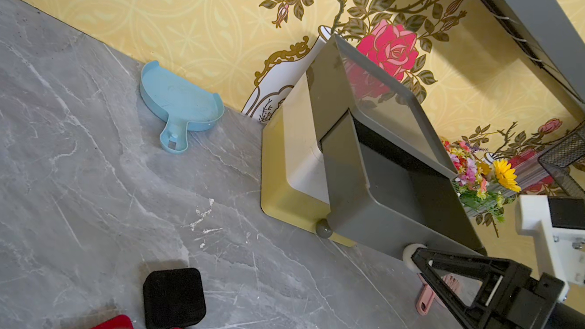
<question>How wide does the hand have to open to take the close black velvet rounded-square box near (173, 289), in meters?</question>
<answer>The close black velvet rounded-square box near (173, 289): about 0.061m.</answer>
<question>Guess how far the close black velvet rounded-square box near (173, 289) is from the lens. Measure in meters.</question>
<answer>The depth is 0.311m.</answer>
